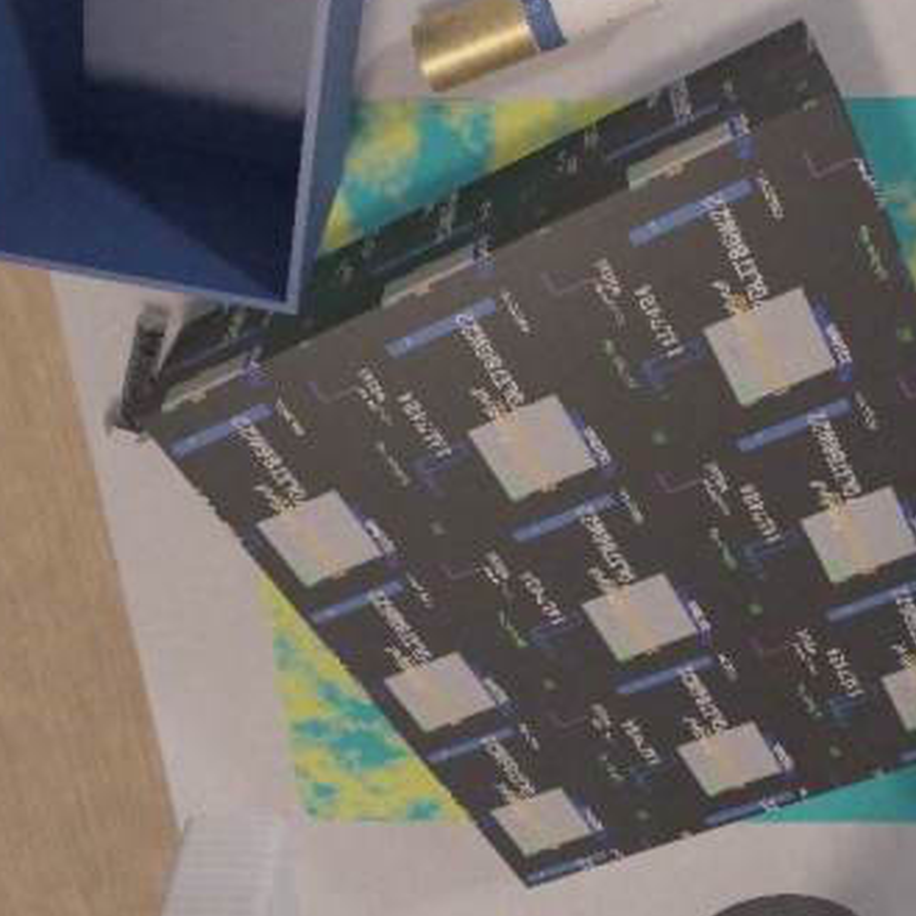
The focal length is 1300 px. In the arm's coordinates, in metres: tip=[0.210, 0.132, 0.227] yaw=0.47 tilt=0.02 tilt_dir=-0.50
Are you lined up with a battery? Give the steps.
Battery: pixel (535, 15)
Where the gripper would land: (580, 2)
Error right in the image ≈ -0.012 m
Error up in the image ≈ -0.004 m
Image right, in the arm's axes = (cos(yaw), sin(yaw)) = (cos(0.47), sin(0.47)) = (0.892, 0.453)
Image up, in the arm's axes = (-sin(yaw), cos(yaw)) = (-0.453, 0.892)
Move = error right × image right + error up × image up = -0.012 × (0.892, 0.453) + (-0.004) × (-0.453, 0.892) = (-0.009, -0.009) m
New position = tip + move = (0.210, 0.132) + (-0.009, -0.009) = (0.201, 0.123) m
Distance to move = √((-0.009)² + (-0.009)²) = 0.013 m
Lined up (within 0.02 m)? 0.013 < 0.02, so yes
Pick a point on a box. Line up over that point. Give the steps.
Box: pixel (630, 477)
Where the gripper would land: (580, 2)
Error right in the image ≈ 0.019 m
Error up in the image ≈ -0.137 m
Image right, in the arm's axes = (cos(yaw), sin(yaw)) = (cos(0.47), sin(0.47)) = (0.892, 0.453)
Image up, in the arm's axes = (-sin(yaw), cos(yaw)) = (-0.453, 0.892)
Move = error right × image right + error up × image up = 0.019 × (0.892, 0.453) + (-0.137) × (-0.453, 0.892) = (0.079, -0.114) m
New position = tip + move = (0.210, 0.132) + (0.079, -0.114) = (0.289, 0.018) m
Distance to move = √(0.079² + (-0.114)²) = 0.139 m
Lined up before the move (within 0.02 m)? 0.139 ≥ 0.02, so no
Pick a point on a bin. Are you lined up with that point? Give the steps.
Bin: pixel (160, 104)
Where the gripper would land: (580, 2)
Error right in the image ≈ -0.128 m
Error up in the image ≈ -0.038 m
Image right, in the arm's axes = (cos(yaw), sin(yaw)) = (cos(0.47), sin(0.47)) = (0.892, 0.453)
Image up, in the arm's axes = (-sin(yaw), cos(yaw)) = (-0.453, 0.892)
Move = error right × image right + error up × image up = -0.128 × (0.892, 0.453) + (-0.038) × (-0.453, 0.892) = (-0.097, -0.092) m
New position = tip + move = (0.210, 0.132) + (-0.097, -0.092) = (0.113, 0.040) m
Distance to move = √((-0.097)² + (-0.092)²) = 0.134 m
Lined up (within 0.02 m)? 0.134 ≥ 0.02, so no
